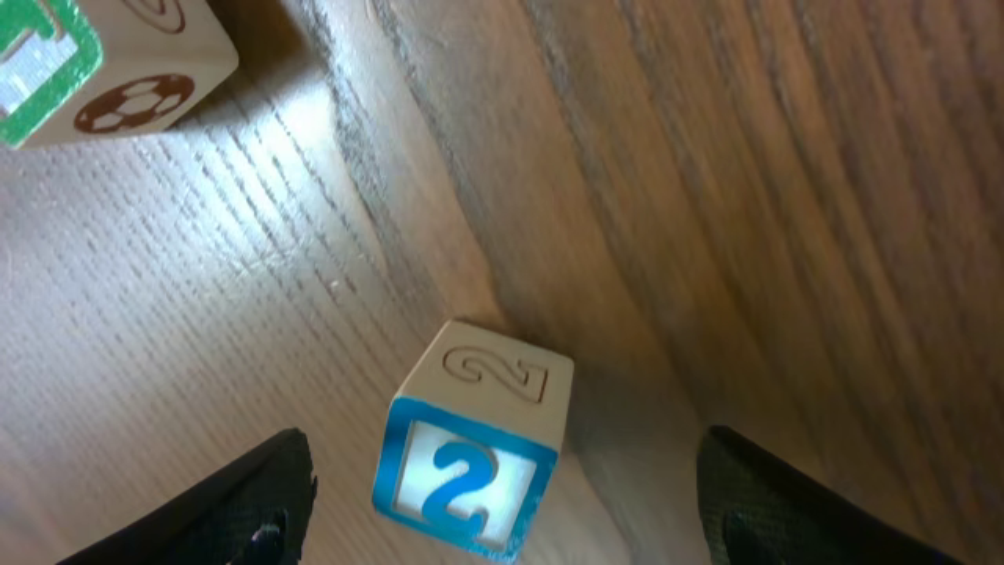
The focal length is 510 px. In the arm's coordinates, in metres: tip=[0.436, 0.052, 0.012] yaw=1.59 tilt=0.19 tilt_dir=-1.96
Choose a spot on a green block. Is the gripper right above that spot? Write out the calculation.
Green block: at (50, 44)
Spot straight below the gripper: (496, 467)
Gap right in the picture ≈ -0.068 m
Gap up in the picture ≈ 0.072 m
Picture right, in the arm's axes = (cos(yaw), sin(yaw)) = (cos(1.59), sin(1.59)) = (-0.019, 1.000)
Picture up, in the arm's axes = (-sin(yaw), cos(yaw)) = (-1.000, -0.019)
Move = gap right × picture right + gap up × picture up = -0.068 × (-0.019, 1.000) + 0.072 × (-1.000, -0.019) = (-0.071, -0.069) m
Goal = tip + move = (0.436, 0.052) + (-0.071, -0.069) = (0.365, -0.017) m
Length of the move = √((-0.071)² + (-0.069)²) = 0.099 m
Lined up (within 0.02 m)? 0.099 ≥ 0.02, so no
